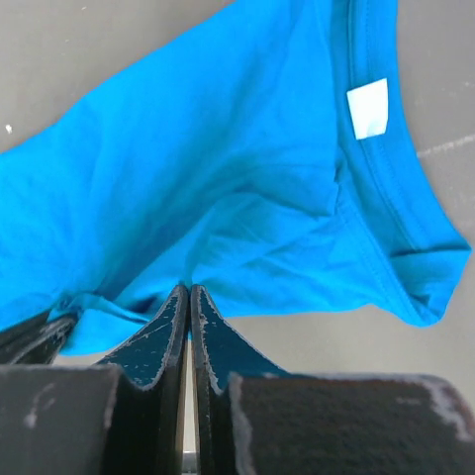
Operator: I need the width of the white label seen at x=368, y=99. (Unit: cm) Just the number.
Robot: 1.9
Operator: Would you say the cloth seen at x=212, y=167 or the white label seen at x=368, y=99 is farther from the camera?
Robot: cloth
